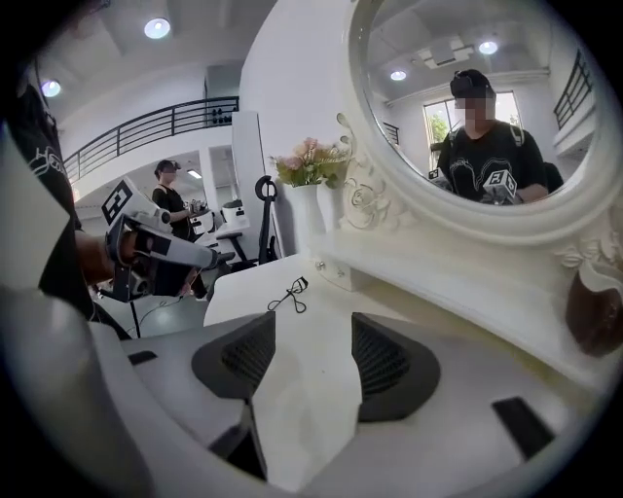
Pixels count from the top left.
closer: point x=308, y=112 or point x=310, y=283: point x=310, y=283
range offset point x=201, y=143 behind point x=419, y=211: 2.30 metres
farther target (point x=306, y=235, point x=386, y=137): point x=306, y=235
